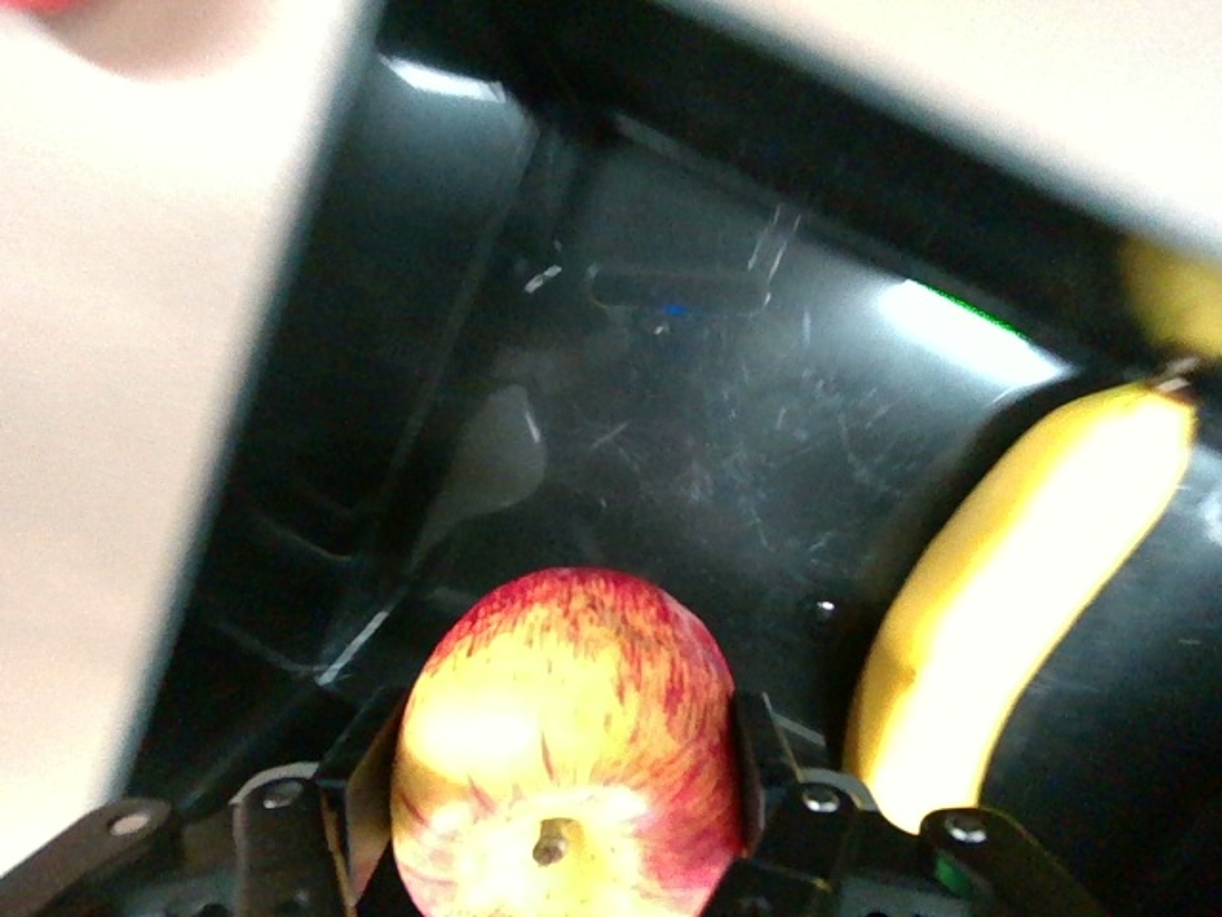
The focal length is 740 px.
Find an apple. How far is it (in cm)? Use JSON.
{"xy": [566, 774], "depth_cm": 12.4}
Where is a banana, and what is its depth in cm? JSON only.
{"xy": [1075, 495], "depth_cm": 19.1}
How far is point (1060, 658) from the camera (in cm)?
24.0
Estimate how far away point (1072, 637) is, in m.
0.24
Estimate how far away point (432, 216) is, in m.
0.19
